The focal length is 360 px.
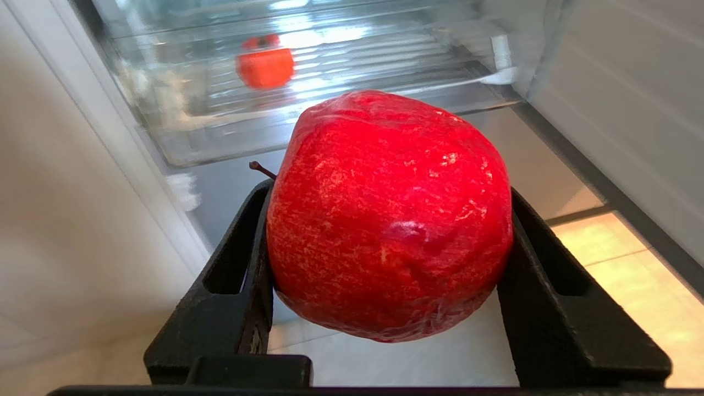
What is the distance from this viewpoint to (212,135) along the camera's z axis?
41.7 cm

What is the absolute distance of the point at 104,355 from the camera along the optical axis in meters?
1.09

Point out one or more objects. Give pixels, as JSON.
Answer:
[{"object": "glossy red apple", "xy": [385, 236]}]

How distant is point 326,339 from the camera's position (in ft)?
3.63
